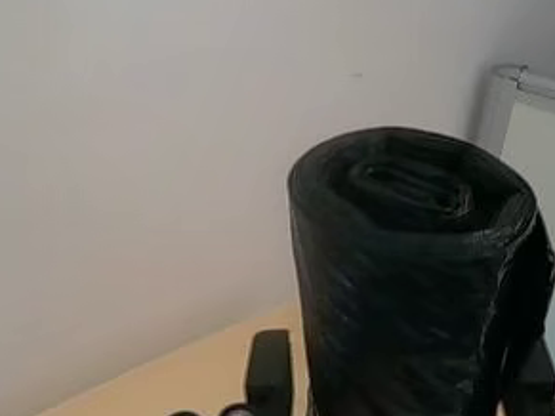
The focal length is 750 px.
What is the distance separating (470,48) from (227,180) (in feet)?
1.070

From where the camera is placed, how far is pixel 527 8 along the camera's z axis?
2.668ft

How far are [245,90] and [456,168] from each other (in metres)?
0.418

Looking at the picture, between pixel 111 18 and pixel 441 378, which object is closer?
pixel 441 378

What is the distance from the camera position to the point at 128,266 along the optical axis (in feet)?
1.747

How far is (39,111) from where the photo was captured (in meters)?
0.453

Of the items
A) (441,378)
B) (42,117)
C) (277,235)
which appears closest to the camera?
(441,378)

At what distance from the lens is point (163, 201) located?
21.08 inches

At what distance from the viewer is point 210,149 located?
550 millimetres

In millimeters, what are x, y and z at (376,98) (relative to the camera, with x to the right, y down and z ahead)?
(89, -96, 672)

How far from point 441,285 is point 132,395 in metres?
0.428

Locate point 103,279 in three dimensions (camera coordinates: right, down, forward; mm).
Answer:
(-114, 49, 523)

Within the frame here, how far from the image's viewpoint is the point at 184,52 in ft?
1.663

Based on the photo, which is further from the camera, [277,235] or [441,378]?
[277,235]

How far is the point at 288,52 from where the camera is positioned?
0.575 m

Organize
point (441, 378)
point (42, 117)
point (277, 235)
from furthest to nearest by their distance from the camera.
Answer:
point (277, 235), point (42, 117), point (441, 378)

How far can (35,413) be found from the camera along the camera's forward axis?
51.9 cm

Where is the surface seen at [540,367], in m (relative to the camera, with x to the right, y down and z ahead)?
(0.055, 0.033, 0.148)

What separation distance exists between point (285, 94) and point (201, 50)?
0.302 ft

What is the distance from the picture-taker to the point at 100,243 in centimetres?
51.1

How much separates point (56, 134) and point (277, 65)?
0.584 feet

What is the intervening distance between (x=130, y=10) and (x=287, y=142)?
17.5 cm
